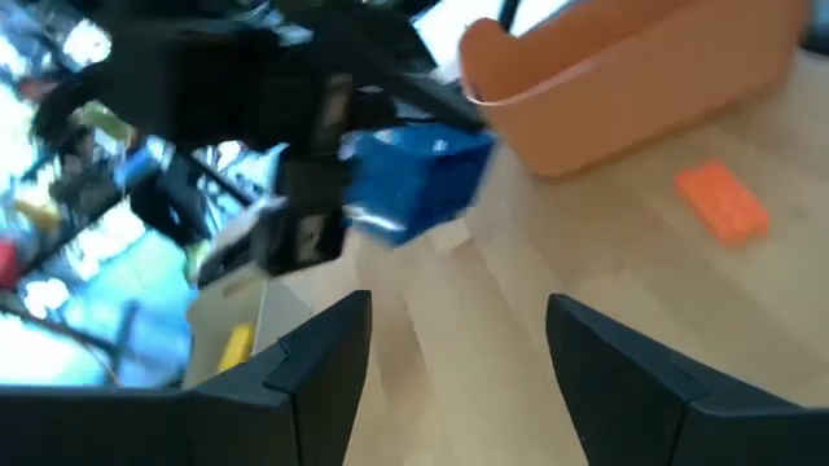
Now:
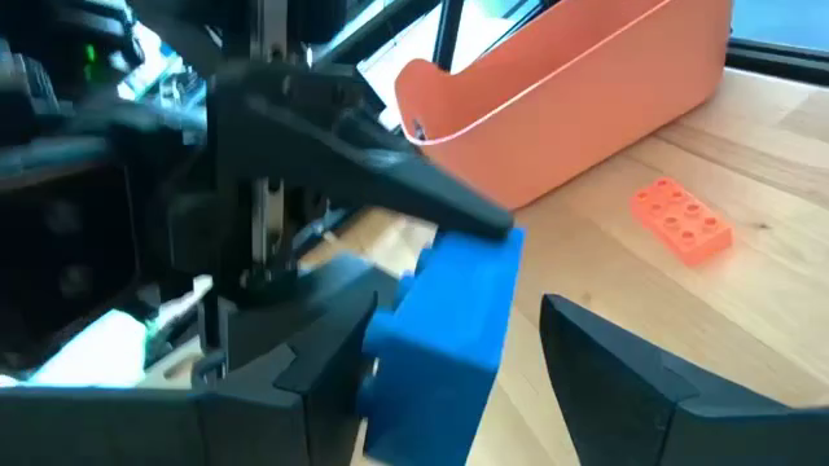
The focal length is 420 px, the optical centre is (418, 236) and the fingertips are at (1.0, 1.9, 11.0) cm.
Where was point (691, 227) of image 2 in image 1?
[730, 209]
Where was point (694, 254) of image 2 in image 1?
[730, 235]
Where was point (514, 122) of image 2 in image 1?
[572, 92]
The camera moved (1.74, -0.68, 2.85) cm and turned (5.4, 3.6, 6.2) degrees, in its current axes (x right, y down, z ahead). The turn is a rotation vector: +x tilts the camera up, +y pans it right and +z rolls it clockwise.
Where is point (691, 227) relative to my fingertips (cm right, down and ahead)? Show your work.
Same point in image 1: (730, 209)
Lens distortion: small
With the camera's turn undone = (730, 209) rotated by (-5.4, -3.6, -6.2) degrees = (687, 218)
Disparity in y = 218 - 227 = -9 px, too small to triangulate
Depth ≈ 28.9 cm
Right of the camera ≈ 19.0 cm
Down from the camera ≈ -0.7 cm
From the fingertips = (right, down, depth) - fingertips = (19.0, -0.7, 28.9) - (1.0, 1.9, 11.0) = (18.0, -2.6, 17.9) cm
Would closing now pinch that exact spot? no
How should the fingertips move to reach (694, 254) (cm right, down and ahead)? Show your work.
Same point in image 1: (730, 235)
Lens distortion: small, but there's too little parallax to triangulate reliably
Depth ≈ 28.3 cm
Right of the camera ≈ 18.8 cm
Down from the camera ≈ 1.2 cm
From the fingertips = (right, down, depth) - fingertips = (18.8, 1.2, 28.3) - (1.0, 1.9, 11.0) = (17.8, -0.7, 17.3) cm
Would closing now pinch that exact spot? no
